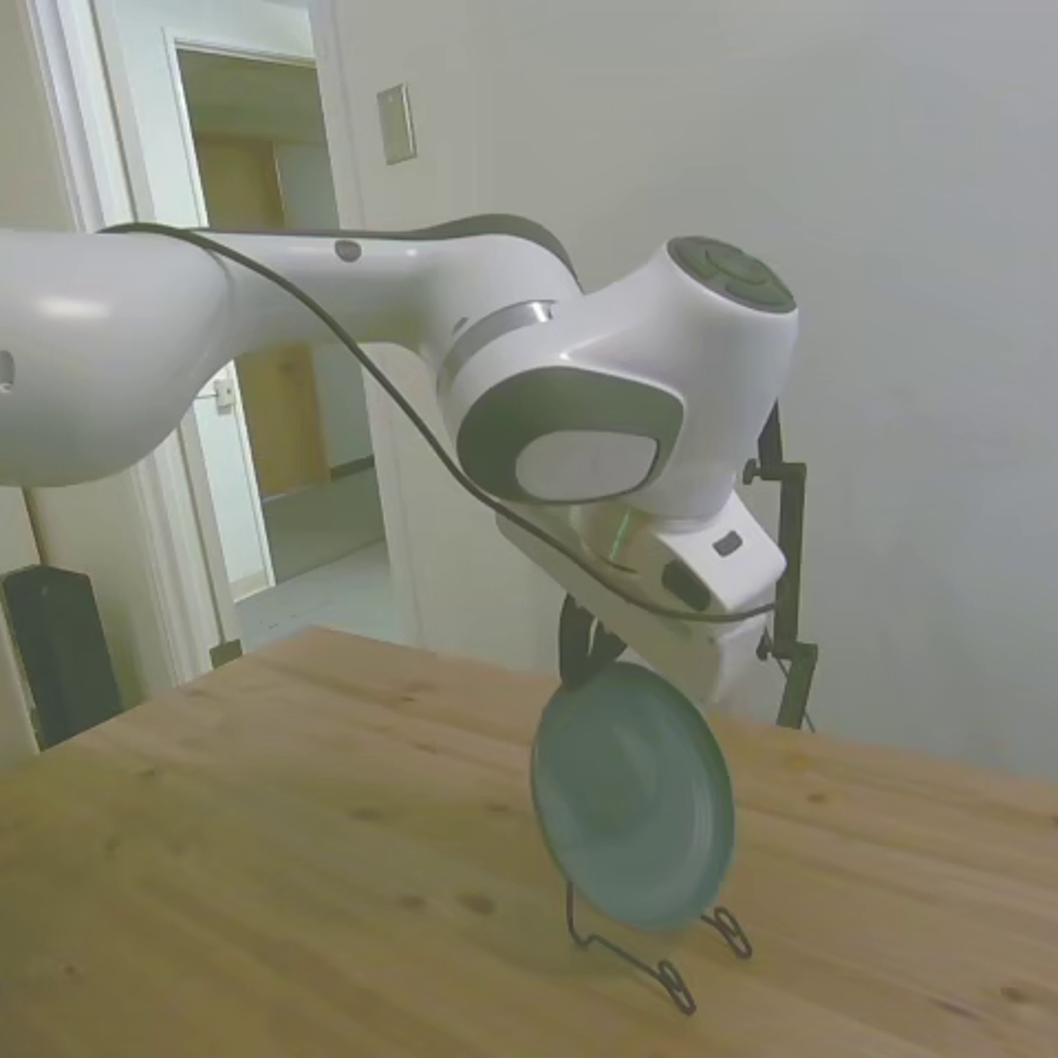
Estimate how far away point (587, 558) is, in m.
0.560
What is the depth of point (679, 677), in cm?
53.7
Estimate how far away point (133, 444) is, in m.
0.367
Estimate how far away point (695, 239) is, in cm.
41.9
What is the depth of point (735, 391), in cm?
41.6
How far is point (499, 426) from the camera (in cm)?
40.0
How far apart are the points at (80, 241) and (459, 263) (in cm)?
19.2
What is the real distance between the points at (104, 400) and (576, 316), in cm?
21.3
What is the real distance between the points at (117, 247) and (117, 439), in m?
0.081
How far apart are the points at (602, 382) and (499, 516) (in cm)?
22.9
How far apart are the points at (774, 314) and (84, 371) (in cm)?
30.1
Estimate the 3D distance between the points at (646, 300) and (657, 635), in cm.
22.4
